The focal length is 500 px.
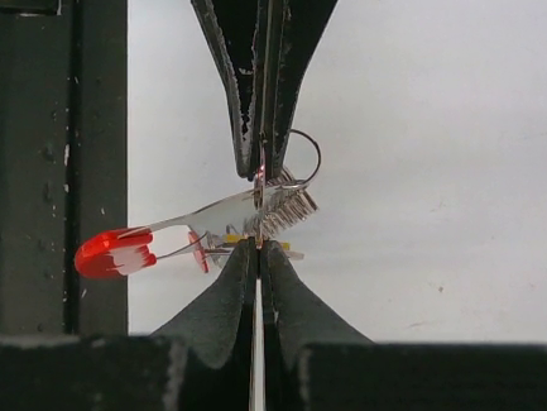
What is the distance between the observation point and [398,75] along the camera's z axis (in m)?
0.431

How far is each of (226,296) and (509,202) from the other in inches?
15.98

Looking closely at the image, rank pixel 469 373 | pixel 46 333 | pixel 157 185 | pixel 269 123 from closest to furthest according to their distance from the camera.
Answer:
pixel 469 373
pixel 269 123
pixel 46 333
pixel 157 185

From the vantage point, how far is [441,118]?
43.5 cm

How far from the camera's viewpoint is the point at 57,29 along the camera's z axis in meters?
0.365

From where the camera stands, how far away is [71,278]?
349 millimetres

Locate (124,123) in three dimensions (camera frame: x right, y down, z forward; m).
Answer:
(-0.114, -0.063, 0.373)

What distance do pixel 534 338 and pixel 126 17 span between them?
43.1 centimetres

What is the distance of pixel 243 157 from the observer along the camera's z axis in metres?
0.156

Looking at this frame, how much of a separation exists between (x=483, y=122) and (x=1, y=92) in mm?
397

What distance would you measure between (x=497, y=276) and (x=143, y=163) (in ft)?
1.012

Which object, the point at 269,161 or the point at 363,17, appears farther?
the point at 363,17

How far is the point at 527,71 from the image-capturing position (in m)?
0.465

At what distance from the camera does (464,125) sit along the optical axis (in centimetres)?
44.0

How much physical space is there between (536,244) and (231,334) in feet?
1.420

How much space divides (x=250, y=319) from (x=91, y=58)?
345 millimetres

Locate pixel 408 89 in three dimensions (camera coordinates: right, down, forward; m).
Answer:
(0.118, -0.102, 0.432)

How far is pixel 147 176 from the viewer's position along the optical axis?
0.370 meters

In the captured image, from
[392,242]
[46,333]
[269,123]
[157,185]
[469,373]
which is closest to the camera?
[469,373]

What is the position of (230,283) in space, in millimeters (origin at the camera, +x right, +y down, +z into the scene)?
(-9, 17, 106)

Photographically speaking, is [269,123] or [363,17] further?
[363,17]

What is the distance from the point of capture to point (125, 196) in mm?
365
